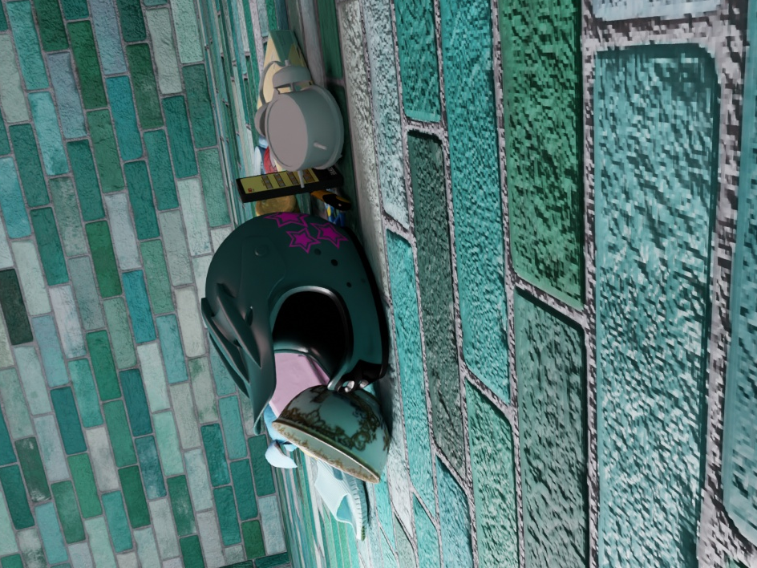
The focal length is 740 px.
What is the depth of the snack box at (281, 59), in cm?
107.8
